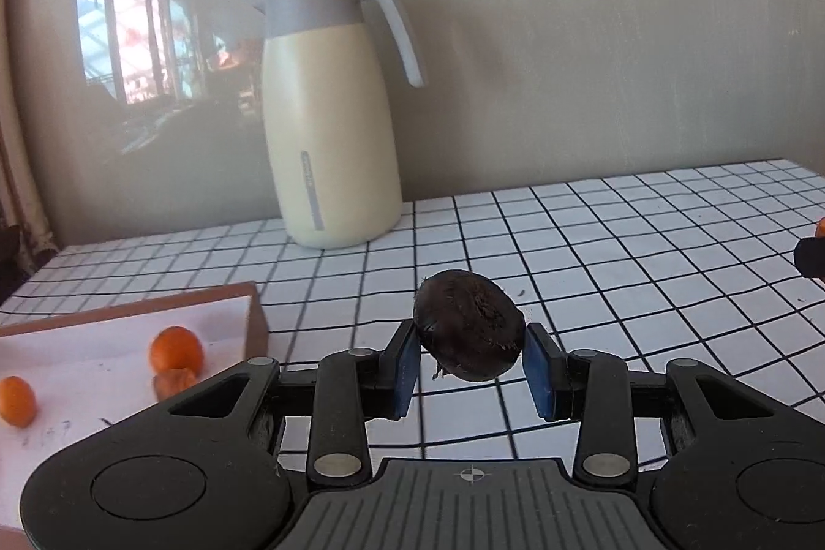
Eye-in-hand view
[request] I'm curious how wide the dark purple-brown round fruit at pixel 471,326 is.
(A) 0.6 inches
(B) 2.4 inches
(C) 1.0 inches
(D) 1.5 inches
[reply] D
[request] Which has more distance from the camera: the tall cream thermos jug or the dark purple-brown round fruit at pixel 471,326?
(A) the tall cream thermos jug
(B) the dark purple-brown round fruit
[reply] A
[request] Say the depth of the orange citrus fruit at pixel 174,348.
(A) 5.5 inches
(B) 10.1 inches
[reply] B
